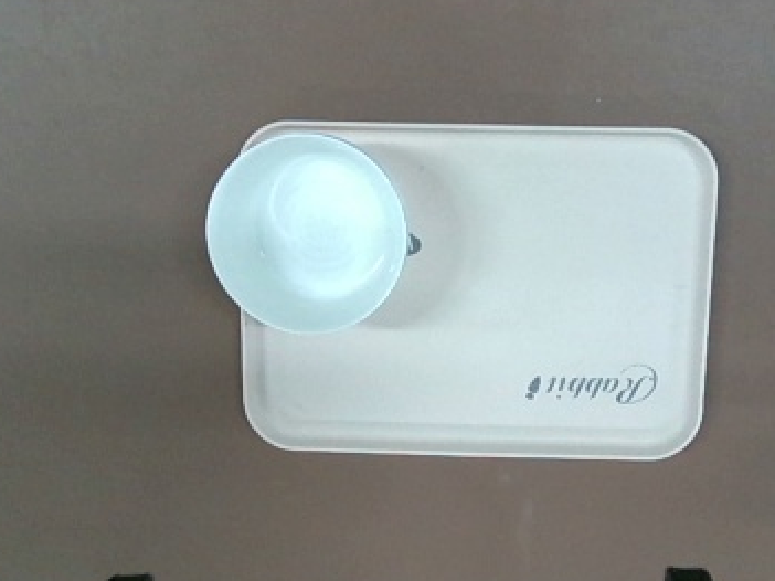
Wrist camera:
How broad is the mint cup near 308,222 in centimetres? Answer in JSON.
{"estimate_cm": 12.0}
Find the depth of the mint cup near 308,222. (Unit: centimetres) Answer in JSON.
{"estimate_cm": 54.5}
